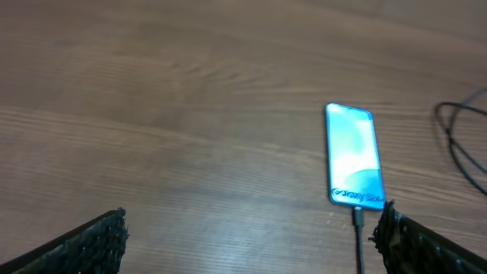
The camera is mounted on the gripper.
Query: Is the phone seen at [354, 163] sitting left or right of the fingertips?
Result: right
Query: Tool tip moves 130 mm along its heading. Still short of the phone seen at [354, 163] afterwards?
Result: Yes.
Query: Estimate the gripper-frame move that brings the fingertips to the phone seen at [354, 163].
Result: Right by 151 mm / down by 108 mm / forward by 217 mm.
